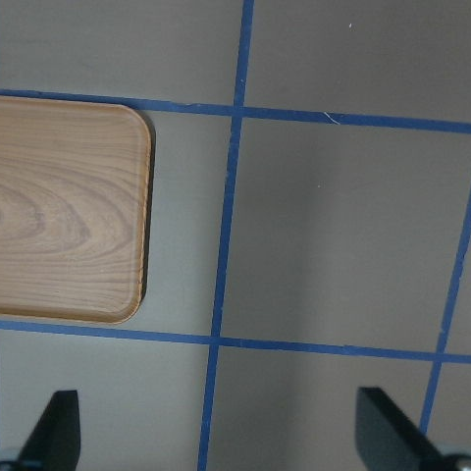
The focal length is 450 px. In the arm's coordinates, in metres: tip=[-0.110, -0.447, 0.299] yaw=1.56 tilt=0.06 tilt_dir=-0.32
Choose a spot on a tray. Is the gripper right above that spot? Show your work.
Tray: pixel (5, 203)
Where the gripper would land: (199, 240)
Error right in the image ≈ -0.197 m
Error up in the image ≈ 0.043 m
Image right, in the arm's axes = (cos(yaw), sin(yaw)) = (cos(1.56), sin(1.56)) = (0.011, 1.000)
Image up, in the arm's axes = (-sin(yaw), cos(yaw)) = (-1.000, 0.011)
Move = error right × image right + error up × image up = -0.197 × (0.011, 1.000) + 0.043 × (-1.000, 0.011) = (-0.045, -0.197) m
Goal = tip + move = (-0.110, -0.447) + (-0.045, -0.197) = (-0.155, -0.644) m
Distance to move = √((-0.045)² + (-0.197)²) = 0.202 m
Lined up (within 0.02 m)? 0.202 ≥ 0.02, so no
